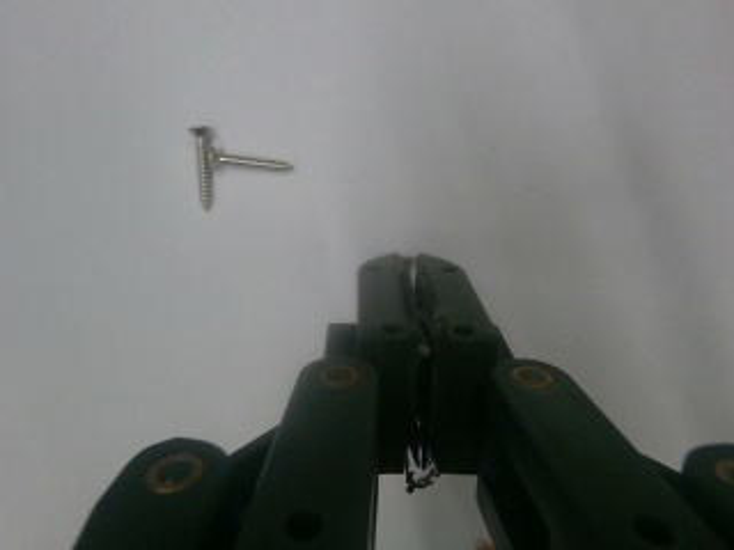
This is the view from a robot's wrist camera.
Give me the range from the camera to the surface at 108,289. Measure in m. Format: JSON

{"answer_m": 0.146}

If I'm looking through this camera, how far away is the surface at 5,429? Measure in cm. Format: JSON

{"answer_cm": 14.2}

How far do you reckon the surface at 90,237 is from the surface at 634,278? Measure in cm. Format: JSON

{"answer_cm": 16.5}

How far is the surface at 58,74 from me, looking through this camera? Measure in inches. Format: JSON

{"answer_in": 5.9}

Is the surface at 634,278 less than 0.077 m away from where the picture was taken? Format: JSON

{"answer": false}

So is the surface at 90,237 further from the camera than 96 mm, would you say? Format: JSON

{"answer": true}

